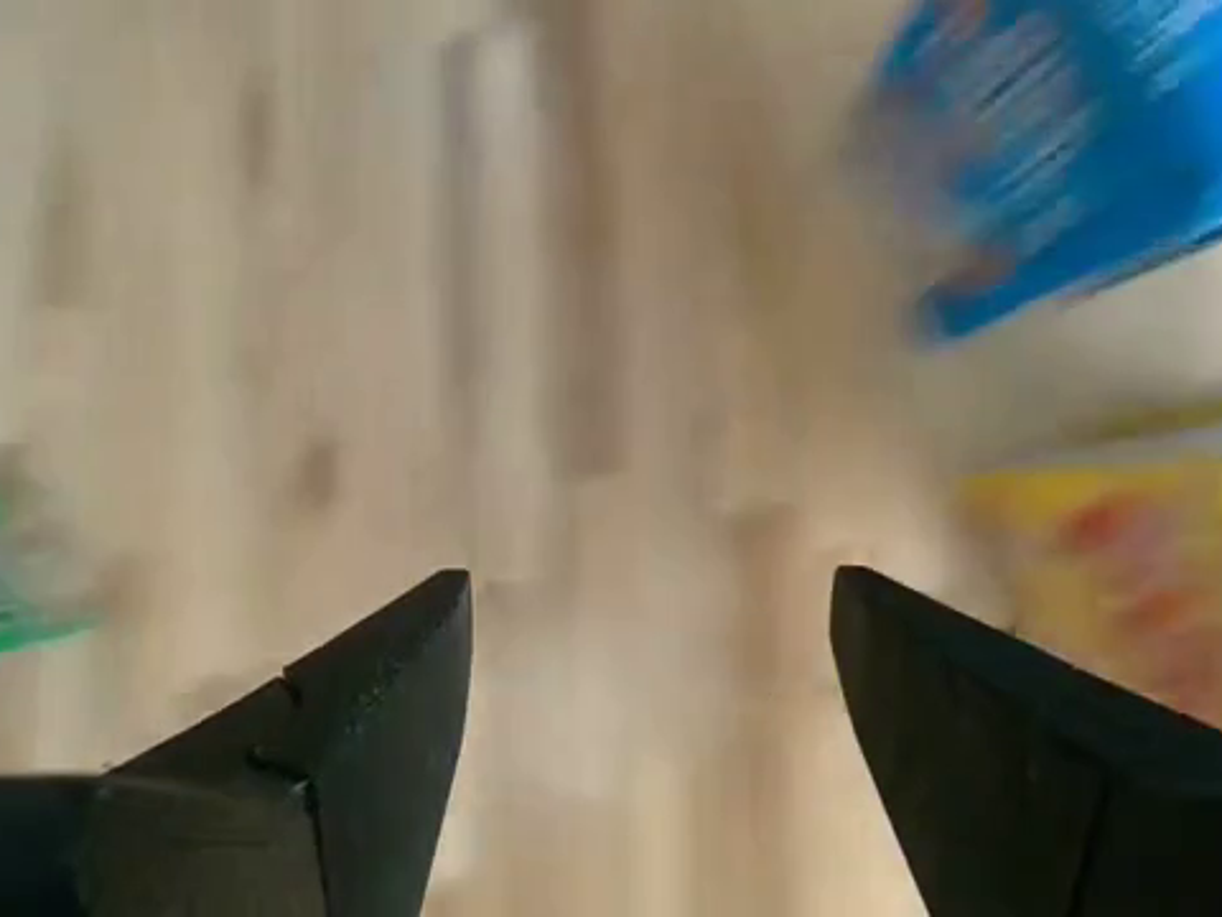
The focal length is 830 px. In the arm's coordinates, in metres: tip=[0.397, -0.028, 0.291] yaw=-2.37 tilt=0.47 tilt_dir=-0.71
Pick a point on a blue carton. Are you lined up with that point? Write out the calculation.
Blue carton: pixel (1113, 128)
Spot straight below the gripper: (632, 563)
Offset right in the picture ≈ 0.088 m
Offset up in the picture ≈ 0.086 m
Picture right, in the arm's axes = (cos(yaw), sin(yaw)) = (cos(-2.37), sin(-2.37)) = (-0.717, -0.697)
Picture up, in the arm's axes = (-sin(yaw), cos(yaw)) = (0.697, -0.717)
Move = offset right · picture right + offset up · picture up = 0.088 · (-0.717, -0.697) + 0.086 · (0.697, -0.717) = (-0.003, -0.123) m
Goal = tip + move = (0.397, -0.028) + (-0.003, -0.123) = (0.394, -0.151) m
Length of the move = √((-0.003)² + (-0.123)²) = 0.123 m
Lined up (within 0.02 m)? 0.123 ≥ 0.02, so no
